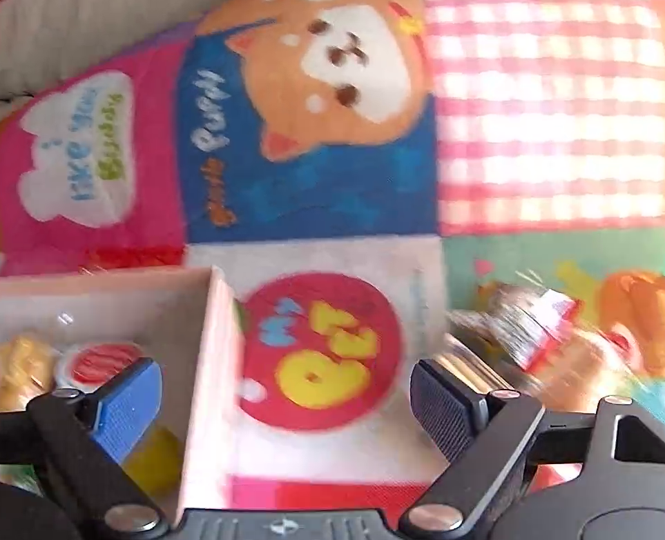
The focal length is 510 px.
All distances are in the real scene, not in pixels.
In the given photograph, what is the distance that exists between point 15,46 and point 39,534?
118.9cm

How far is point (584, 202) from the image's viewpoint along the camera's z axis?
14.52 inches

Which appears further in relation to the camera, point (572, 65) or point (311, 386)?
point (572, 65)

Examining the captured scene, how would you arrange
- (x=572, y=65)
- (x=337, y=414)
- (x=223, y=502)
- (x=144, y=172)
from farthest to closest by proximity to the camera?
1. (x=144, y=172)
2. (x=572, y=65)
3. (x=337, y=414)
4. (x=223, y=502)

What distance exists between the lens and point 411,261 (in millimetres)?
374

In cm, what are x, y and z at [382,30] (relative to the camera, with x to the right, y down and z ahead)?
(4.0, -18.0, 35.8)

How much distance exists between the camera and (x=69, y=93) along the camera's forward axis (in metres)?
0.409

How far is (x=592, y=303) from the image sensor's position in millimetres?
331

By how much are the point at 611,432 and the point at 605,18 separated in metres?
0.376

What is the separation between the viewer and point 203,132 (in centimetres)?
37.6

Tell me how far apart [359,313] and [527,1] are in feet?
0.896

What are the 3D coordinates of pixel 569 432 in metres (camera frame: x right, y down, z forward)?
(0.044, 0.030, 0.085)

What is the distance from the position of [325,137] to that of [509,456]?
0.321 metres

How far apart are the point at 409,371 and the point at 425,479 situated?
74mm

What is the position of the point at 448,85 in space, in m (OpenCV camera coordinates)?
(0.086, -0.132, 0.350)

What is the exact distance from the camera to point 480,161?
36.4cm

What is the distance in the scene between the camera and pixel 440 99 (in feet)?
1.155

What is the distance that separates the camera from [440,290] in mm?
355

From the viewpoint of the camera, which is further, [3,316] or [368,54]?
[368,54]

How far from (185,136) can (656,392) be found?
0.384m

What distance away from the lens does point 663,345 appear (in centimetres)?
29.9

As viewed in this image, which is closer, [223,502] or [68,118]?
[223,502]

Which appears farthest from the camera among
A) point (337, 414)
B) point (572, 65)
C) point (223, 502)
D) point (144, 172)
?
point (144, 172)
